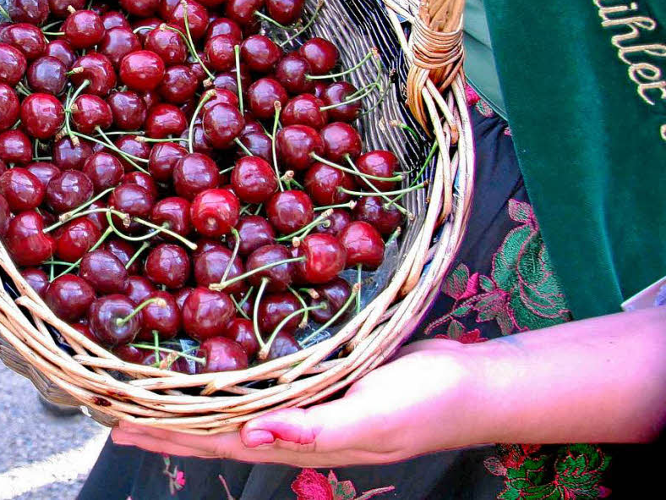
Nearer to camera: the dark red cherry @ (68, 297), or the basket of cherries @ (182, 140)?
the dark red cherry
Across, is the dark red cherry @ (68, 297) bigger than 0.01 m?
yep
Give me the width of the cherry @ (28, 239), please.
0.028 m
How far from the pile of cherries @ (175, 153) is the dark red cherry @ (68, 297)?
0.118 m
